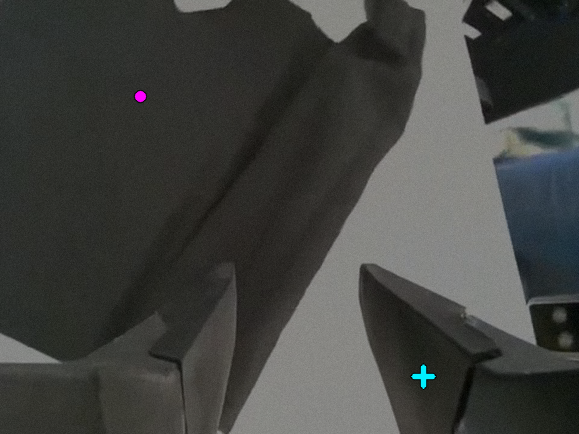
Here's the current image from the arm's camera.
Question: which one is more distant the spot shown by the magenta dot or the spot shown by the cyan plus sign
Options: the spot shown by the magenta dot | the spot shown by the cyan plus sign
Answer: the spot shown by the magenta dot

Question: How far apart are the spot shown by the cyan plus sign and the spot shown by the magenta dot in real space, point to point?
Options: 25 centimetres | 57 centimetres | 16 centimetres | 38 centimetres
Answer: 16 centimetres

